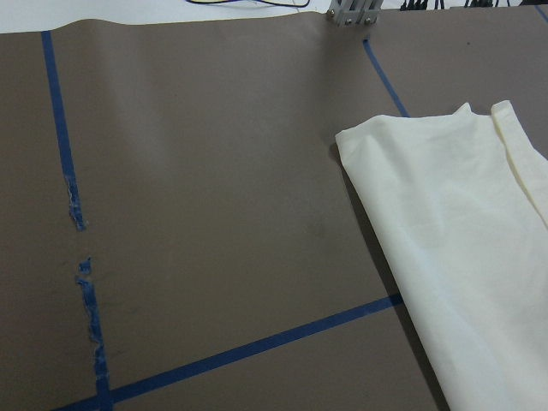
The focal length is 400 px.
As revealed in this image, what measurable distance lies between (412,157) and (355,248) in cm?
15.0

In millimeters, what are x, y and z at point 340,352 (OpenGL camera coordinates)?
(58, -128, -352)

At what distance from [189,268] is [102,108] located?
200 millimetres

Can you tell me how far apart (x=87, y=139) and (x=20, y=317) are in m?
0.177

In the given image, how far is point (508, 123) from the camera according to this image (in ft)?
1.786

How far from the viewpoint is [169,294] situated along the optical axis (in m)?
0.345

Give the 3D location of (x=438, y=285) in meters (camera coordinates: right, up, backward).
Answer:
(0.162, -0.077, -0.394)

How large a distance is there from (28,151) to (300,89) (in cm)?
30.4

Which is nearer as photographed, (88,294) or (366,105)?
(88,294)

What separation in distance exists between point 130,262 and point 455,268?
0.321m

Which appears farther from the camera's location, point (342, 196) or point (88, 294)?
point (342, 196)

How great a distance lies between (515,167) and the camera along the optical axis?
0.507 m

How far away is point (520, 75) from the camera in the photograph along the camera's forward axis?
60.6cm

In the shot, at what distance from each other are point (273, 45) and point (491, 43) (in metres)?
0.366

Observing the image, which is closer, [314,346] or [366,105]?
[314,346]

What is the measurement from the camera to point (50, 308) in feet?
1.050

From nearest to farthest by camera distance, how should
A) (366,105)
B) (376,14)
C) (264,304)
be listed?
(264,304)
(366,105)
(376,14)

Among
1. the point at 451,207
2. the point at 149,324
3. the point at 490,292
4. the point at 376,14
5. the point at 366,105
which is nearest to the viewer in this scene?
the point at 149,324

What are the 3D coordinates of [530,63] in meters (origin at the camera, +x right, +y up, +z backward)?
(0.405, 0.228, -0.626)

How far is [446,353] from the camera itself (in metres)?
0.366

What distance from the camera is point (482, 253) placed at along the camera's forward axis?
42.9 cm

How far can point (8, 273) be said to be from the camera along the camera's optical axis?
32.6 cm

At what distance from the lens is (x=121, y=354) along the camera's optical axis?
315mm
